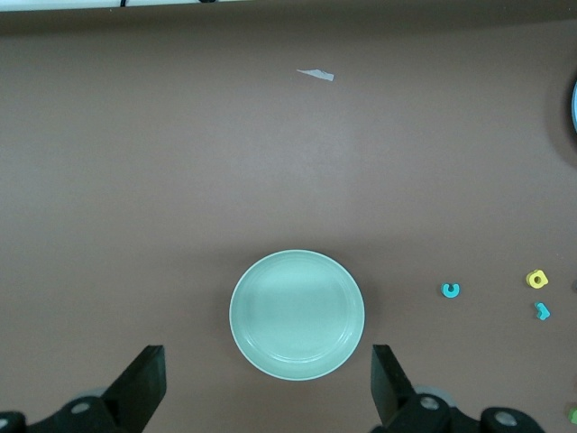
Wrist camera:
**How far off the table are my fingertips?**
36.3 centimetres

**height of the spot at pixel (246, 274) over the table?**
2.2 centimetres

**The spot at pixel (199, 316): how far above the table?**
0.0 centimetres

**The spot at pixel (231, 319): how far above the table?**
2.7 centimetres

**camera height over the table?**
52.2 centimetres

